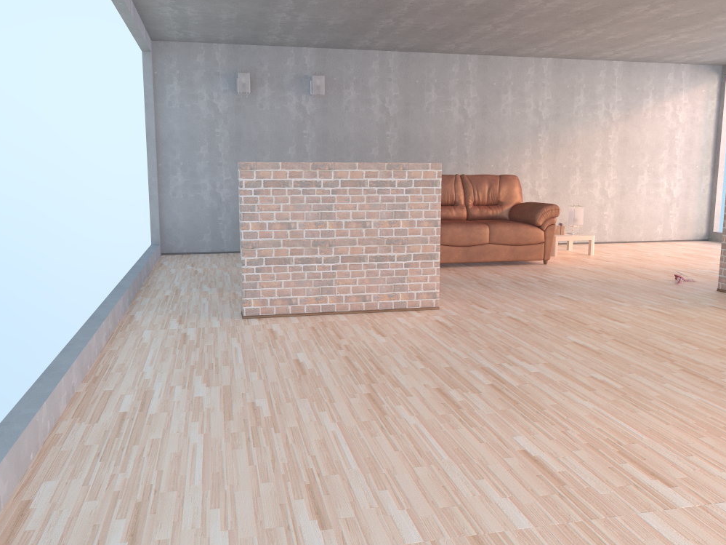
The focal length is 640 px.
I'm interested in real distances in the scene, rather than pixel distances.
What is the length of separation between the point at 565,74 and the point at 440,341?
604 centimetres

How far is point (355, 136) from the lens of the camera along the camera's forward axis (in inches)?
317

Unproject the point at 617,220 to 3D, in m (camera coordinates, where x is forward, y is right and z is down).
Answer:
(9.06, 3.57, -0.73)

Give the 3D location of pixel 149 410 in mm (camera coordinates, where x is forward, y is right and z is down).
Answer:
(2718, -901, 582)

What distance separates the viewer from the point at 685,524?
185 cm

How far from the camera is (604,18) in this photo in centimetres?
627

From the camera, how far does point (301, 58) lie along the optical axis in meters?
7.77

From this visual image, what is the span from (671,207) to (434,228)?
19.9ft

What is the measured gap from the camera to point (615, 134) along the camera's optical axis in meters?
8.85

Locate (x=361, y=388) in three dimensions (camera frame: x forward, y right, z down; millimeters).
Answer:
(3005, -7, 538)

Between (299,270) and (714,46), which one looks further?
(714,46)

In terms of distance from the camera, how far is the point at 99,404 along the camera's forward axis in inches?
110

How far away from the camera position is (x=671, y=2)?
18.6ft

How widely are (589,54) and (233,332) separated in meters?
6.38

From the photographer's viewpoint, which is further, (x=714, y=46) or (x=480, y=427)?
(x=714, y=46)

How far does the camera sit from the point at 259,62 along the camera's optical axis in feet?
25.2

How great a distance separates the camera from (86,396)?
2.89m

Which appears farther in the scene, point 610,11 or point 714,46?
point 714,46

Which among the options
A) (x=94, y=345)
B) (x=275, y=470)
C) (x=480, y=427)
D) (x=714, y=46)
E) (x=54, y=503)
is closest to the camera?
(x=54, y=503)

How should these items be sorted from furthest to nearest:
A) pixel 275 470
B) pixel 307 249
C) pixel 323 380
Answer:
pixel 307 249, pixel 323 380, pixel 275 470

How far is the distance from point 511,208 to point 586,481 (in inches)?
224

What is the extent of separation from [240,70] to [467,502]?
6687 mm

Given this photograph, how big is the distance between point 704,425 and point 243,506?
1.84 metres
